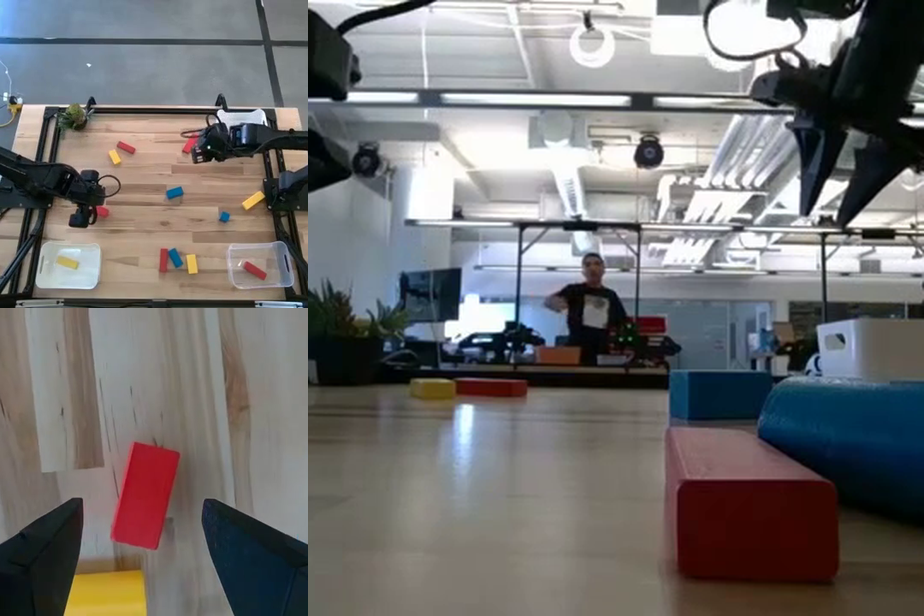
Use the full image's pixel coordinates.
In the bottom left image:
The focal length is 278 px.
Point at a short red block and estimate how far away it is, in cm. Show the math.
Location: (145, 494)
Edge pixels: (133, 545), (156, 446)
Size in pixels = sqrt((156 - 133)^2 + (545 - 446)^2) = 102 px
Physical size ≈ 6.1 cm
Depth = focal length * physical size / size in pixels = 278 * 6.1 / 102 = 16.6 cm
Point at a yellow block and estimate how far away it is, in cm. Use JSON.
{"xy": [105, 594], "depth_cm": 17.4}
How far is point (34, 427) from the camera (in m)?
0.194
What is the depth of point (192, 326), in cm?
19.1
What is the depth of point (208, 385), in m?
0.192
